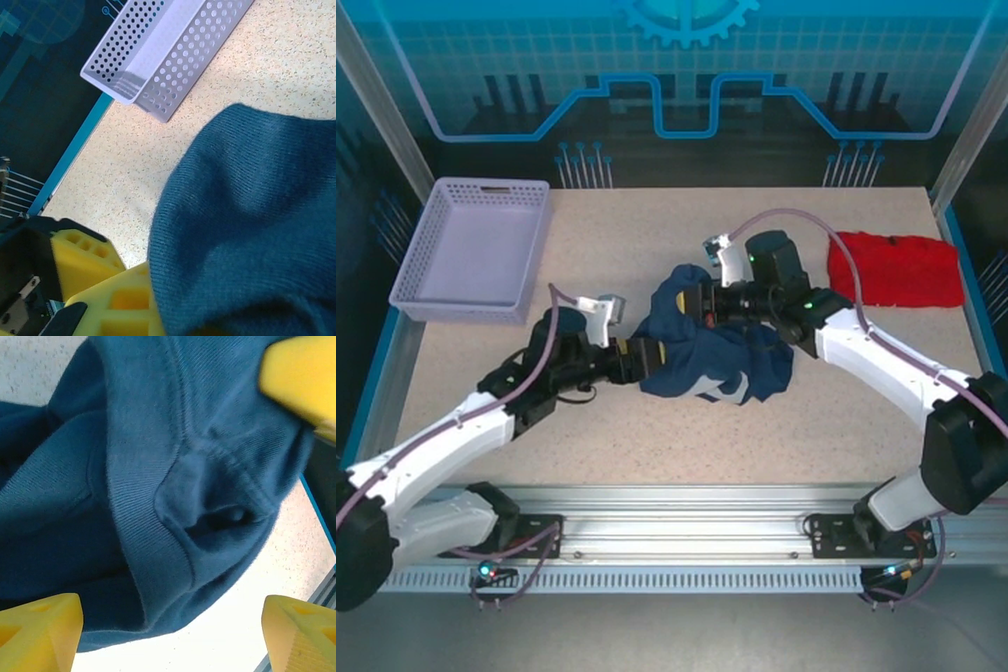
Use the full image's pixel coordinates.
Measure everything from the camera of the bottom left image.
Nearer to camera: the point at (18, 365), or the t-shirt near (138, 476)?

the t-shirt near (138, 476)

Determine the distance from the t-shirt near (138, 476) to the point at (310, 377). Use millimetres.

64 millimetres

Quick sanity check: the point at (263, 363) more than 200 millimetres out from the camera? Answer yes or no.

no

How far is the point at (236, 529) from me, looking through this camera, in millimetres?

118 millimetres

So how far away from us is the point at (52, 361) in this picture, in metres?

0.313 metres

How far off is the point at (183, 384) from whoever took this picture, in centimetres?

8.6 centimetres

